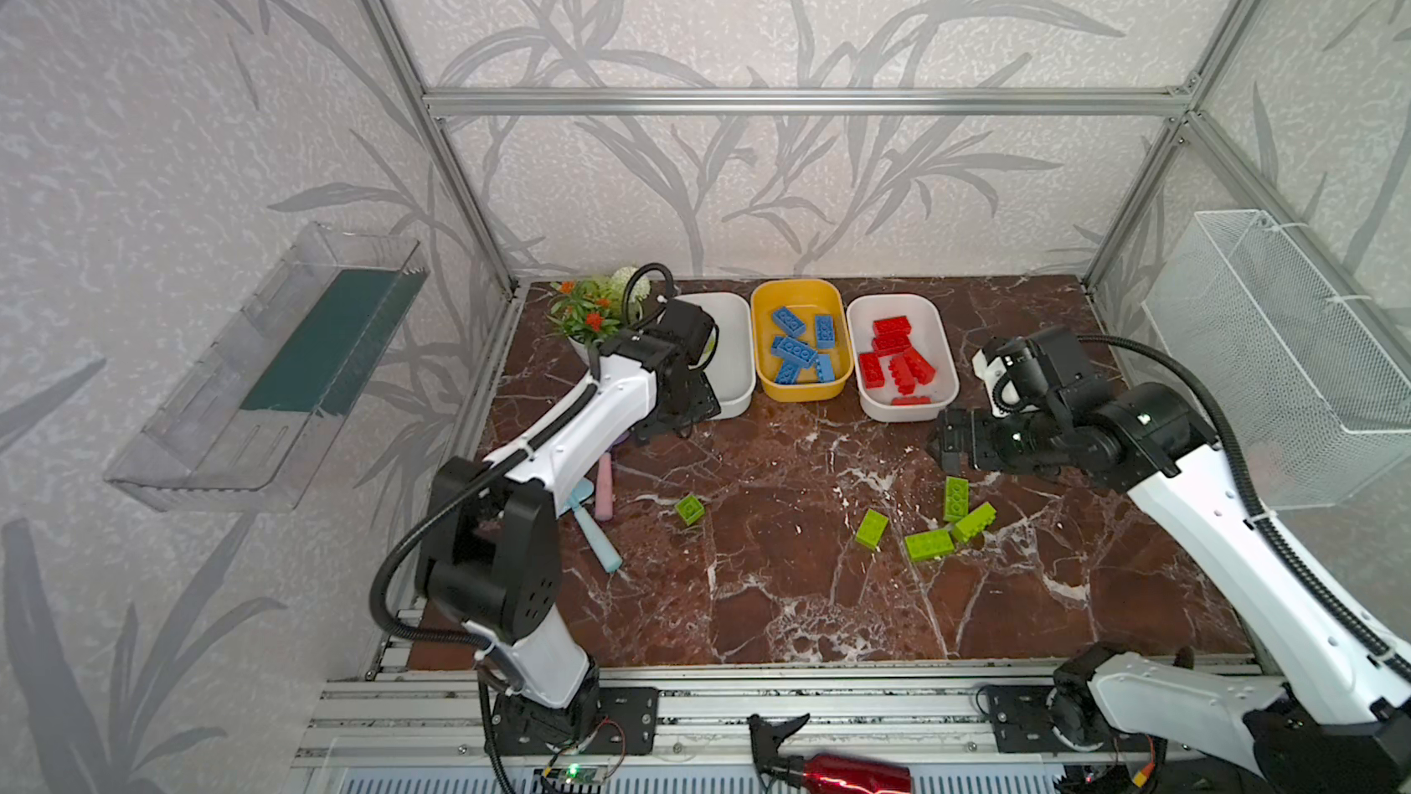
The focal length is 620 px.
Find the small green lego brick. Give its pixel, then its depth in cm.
(873, 526), 89.9 cm
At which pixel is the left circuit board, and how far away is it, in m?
(580, 778), 0.713 m
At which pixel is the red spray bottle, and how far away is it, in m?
(822, 776), 0.681 m
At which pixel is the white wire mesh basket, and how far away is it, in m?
(1347, 426), 0.598 m
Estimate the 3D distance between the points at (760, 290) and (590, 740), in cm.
71.1
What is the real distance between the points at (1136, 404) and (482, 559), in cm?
52.8
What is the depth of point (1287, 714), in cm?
47.9
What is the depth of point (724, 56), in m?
0.930
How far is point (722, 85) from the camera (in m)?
0.963
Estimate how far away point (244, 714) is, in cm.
66.4
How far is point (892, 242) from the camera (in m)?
1.215
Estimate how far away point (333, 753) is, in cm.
73.5
